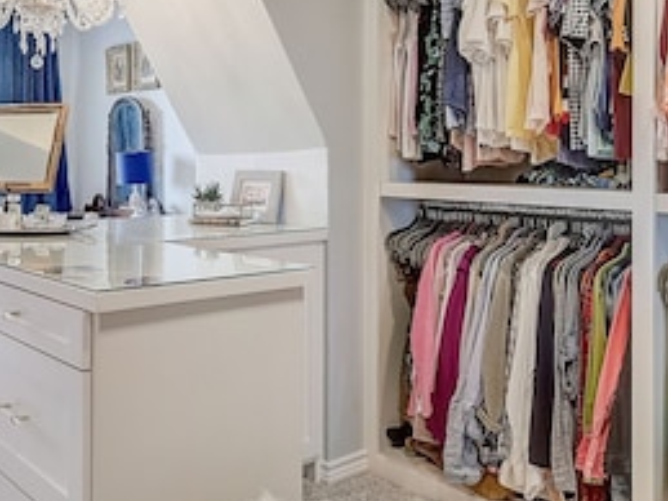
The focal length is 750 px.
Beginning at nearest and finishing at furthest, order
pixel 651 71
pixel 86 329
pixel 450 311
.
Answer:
pixel 86 329
pixel 651 71
pixel 450 311

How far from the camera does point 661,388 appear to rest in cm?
232

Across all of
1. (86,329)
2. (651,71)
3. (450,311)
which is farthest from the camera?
(450,311)

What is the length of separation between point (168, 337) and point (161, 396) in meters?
0.12

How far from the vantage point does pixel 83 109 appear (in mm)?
5018

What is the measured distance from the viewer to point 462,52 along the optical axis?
2.52 metres

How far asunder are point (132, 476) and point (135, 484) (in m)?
0.02

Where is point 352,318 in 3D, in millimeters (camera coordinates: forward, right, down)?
(2880, 40, 239)

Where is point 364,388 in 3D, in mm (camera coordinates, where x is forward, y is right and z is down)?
(2961, 83, 497)

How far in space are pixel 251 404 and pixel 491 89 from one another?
1.34 m

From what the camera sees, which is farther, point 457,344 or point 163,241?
point 457,344

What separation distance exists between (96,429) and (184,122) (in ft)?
6.48

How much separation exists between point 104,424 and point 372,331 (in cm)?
160

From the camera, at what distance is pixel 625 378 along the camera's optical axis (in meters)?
2.36

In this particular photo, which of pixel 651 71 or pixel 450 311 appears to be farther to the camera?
pixel 450 311

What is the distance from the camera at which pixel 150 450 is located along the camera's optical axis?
1520 mm

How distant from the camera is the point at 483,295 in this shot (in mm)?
2560

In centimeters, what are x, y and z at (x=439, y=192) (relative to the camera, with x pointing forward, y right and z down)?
(268, 33, -20)

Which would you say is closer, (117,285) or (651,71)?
(117,285)

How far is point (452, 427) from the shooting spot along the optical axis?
2.65 m

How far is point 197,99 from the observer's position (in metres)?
3.00

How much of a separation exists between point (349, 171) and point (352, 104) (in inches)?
9.6

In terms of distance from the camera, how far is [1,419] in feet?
5.48
